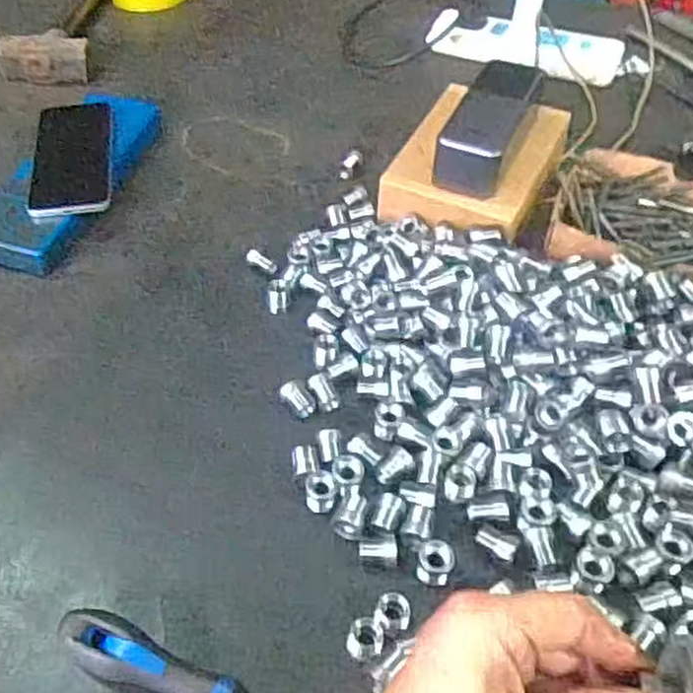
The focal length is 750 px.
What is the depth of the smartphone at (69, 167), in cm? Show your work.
Edges: (71, 104), (71, 215)
Physical size parallel to the image plane ≈ 11.0 cm
Size in pixels = 215 - 104 = 111 px
Distance from the camera = focal length · physical size / size in pixels = 750 · 11.0 / 111 = 74.3 cm
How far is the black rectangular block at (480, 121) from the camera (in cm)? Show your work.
Edges: (513, 64), (453, 192)
Physical size parallel to the image plane ≈ 12.0 cm
Size in pixels = √((513 - 453)² + (192 - 64)²) = 141 px
Distance from the camera = focal length · physical size / size in pixels = 750 · 12.0 / 141 = 63.8 cm
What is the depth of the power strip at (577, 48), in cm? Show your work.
Edges: (428, 30), (623, 65)
Physical size parallel to the image plane ≈ 22.0 cm
Size in pixels = √((623 - 428)² + (65 - 30)²) = 198 px
Distance from the camera = focal length · physical size / size in pixels = 750 · 22.0 / 198 = 83.3 cm
